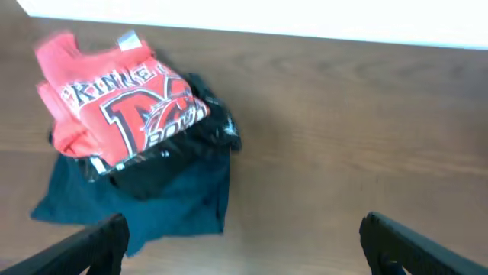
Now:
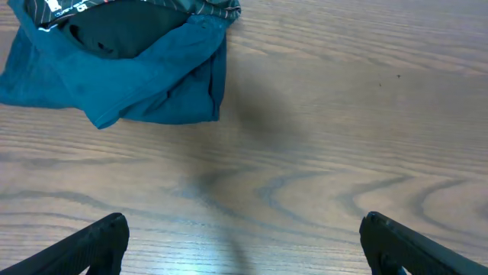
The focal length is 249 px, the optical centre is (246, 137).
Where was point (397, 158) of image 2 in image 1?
hidden
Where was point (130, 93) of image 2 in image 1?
[154, 227]
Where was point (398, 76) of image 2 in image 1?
[376, 180]
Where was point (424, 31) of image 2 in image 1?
[396, 136]
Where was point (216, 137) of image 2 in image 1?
[222, 246]
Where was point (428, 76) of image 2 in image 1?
[402, 178]
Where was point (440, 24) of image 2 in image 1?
[408, 128]
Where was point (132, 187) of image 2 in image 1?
out of view
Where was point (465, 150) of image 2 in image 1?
hidden
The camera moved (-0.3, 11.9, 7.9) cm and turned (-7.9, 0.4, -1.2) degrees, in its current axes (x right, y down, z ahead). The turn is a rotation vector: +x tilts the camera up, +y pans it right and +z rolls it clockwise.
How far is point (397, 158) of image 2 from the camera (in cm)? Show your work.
Match in image 1: hidden, so can't triangulate
Depth by eye ≈ 35.3 cm
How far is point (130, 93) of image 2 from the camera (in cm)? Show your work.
Match in image 1: (154, 227)
Lens distortion: small
With the camera's turn undone = (154, 227) rotated by (7.9, -0.4, 1.2) degrees = (154, 188)
Shift in y = 188 - 93 = 95 px
Pixels from centre = 188 - 137 = 51 px
Depth = (focal length × move down - pixels from centre × move ahead) / shift = (249 × 11.9 - 51 × 7.9) / 95 = (2963.1 - 402.9) / 95 = 2560.2 / 95 = 26.9 cm
